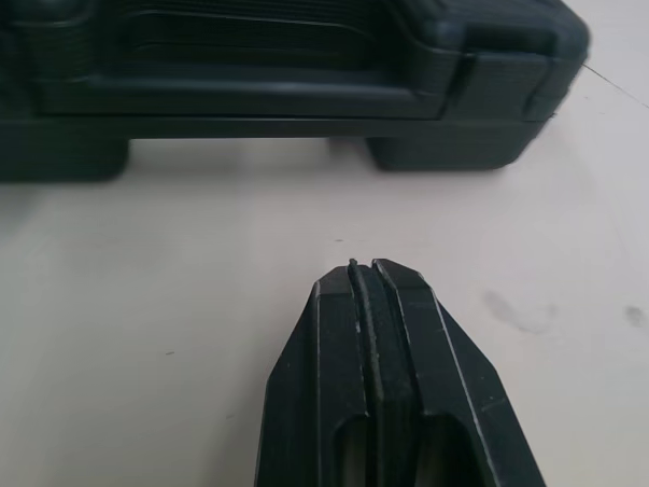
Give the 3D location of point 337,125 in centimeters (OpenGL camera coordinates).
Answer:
(0.3, 3.3, -12.0)

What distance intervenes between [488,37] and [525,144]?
0.049m

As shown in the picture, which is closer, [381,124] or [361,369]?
[361,369]

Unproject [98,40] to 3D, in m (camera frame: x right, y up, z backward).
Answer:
(-0.052, 0.047, -0.098)

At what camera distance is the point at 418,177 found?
151 mm

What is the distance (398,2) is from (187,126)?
0.069 m

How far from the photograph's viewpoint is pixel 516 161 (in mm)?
158

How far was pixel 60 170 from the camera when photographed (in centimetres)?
11.7

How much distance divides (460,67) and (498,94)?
0.060ft

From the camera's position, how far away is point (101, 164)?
4.60 inches

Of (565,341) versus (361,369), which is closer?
(361,369)

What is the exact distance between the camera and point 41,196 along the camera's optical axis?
0.121 meters

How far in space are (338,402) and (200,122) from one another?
0.266 ft

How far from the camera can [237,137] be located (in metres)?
0.115

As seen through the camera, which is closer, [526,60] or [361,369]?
[361,369]

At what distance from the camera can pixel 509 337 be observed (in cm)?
11.8

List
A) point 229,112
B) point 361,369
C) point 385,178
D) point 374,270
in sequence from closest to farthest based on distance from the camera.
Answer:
1. point 361,369
2. point 374,270
3. point 229,112
4. point 385,178

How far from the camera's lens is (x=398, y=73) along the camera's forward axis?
0.407ft

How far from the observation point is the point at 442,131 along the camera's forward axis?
5.30 inches

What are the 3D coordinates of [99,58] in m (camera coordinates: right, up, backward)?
(-0.052, 0.043, -0.099)

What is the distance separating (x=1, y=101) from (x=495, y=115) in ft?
0.437

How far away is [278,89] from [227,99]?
0.013 m

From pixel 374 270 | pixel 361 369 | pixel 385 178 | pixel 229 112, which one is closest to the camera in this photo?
pixel 361 369
